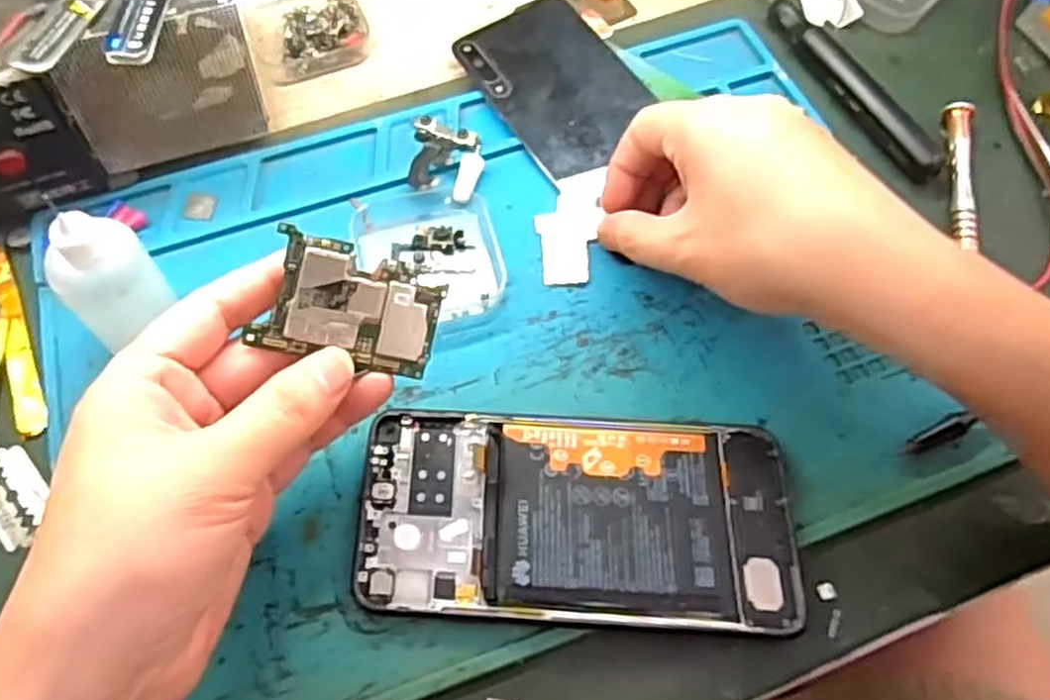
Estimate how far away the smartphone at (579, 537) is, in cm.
29.6
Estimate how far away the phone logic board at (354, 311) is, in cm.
27.3
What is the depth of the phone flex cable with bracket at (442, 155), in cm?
38.5
